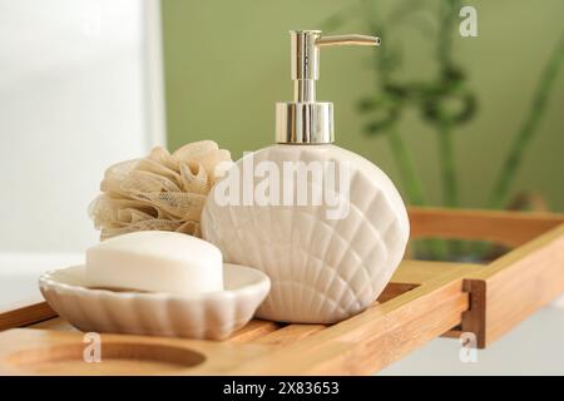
distance camera the pump nozzle
[cm] A rough figure will do.
89 cm

how far away is the white ceramic soap dispenser from the camera in this shot
[cm] A rough figure will do.
85 cm

For this photo, is the shell-shaped soap dish at pixel [157, 306] or the mesh shower sponge at pixel [158, 191] closer to the camera?
The shell-shaped soap dish

does the camera sit more than 40 cm from pixel [370, 270]
Return a boolean.
True

Estimate, in the real 3D scene, the distance from the mesh shower sponge at pixel [158, 191] to the shell-shaped soap dish at pixel [157, 306]. [cm] A rough figure will do.
19 cm

Find the distance between the white bar of soap and the camera. [cm] A rough figure will do.
78 cm

